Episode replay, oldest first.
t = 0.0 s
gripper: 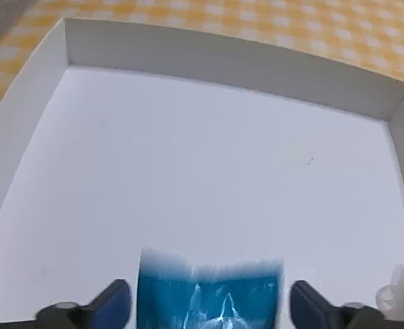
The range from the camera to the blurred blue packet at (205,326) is 124 mm.
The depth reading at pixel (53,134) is 282 mm.
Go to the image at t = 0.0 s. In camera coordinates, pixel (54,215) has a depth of 241 mm.
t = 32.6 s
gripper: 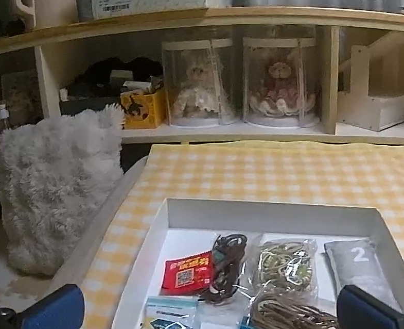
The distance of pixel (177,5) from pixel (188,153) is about 320 mm.
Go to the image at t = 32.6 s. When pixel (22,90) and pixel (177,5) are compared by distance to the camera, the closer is pixel (177,5).
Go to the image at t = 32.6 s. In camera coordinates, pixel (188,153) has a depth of 815 mm.
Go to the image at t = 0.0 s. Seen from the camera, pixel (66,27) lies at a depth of 301 mm.
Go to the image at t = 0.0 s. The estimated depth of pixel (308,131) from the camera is 316 mm.
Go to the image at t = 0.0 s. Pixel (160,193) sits 262 mm from the camera.
